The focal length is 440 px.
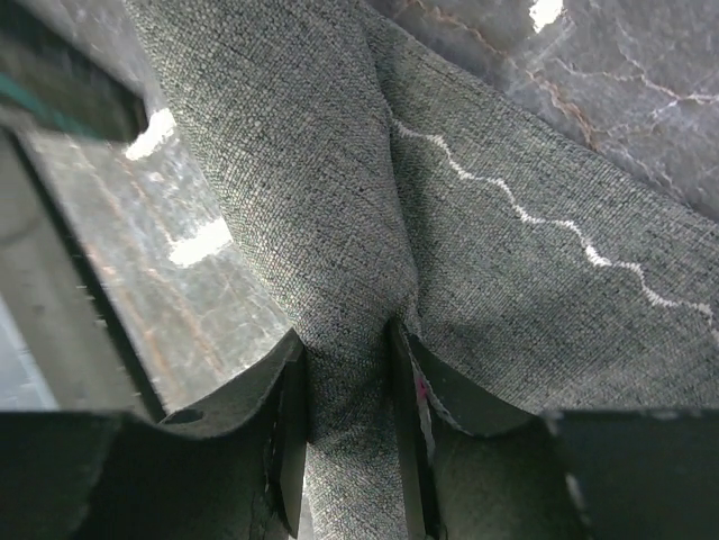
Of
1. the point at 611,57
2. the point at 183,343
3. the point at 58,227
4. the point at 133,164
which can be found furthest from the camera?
the point at 58,227

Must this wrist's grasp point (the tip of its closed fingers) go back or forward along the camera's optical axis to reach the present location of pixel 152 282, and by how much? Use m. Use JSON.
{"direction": "forward", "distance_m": 0.078}

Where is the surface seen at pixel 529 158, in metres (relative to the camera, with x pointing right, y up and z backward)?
(0.047, 0.031, -0.119)

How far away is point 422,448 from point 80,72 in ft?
0.264

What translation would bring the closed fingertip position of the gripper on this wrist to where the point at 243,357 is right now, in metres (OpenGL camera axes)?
(-0.052, -0.020, -0.057)

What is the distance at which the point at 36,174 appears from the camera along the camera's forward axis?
256mm

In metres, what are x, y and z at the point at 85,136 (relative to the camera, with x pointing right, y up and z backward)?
(-0.043, 0.021, -0.068)

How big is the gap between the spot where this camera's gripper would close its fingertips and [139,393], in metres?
0.184

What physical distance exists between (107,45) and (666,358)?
0.795 feet

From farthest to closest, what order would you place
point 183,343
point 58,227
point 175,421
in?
point 58,227
point 183,343
point 175,421

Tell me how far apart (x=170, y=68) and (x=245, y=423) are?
0.281 ft

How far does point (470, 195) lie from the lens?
0.426ft

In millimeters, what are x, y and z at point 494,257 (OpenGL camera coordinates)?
(41, 4, -131)

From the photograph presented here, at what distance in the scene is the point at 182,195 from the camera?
195 millimetres

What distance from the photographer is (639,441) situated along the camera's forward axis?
33mm

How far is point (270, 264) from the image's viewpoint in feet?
0.395

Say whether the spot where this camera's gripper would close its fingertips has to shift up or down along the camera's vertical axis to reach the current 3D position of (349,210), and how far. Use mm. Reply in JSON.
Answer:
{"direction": "up", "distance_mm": 37}

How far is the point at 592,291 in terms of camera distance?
4.74 inches

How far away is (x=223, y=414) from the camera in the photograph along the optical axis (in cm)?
7.5

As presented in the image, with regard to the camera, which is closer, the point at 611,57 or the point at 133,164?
the point at 611,57

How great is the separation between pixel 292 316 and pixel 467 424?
2.64 inches

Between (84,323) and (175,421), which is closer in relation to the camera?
(175,421)

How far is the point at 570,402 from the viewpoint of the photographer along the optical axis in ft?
0.432

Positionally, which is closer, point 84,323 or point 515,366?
point 515,366

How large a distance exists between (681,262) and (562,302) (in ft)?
0.098

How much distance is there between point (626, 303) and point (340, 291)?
0.077m

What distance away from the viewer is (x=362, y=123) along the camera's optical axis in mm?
118
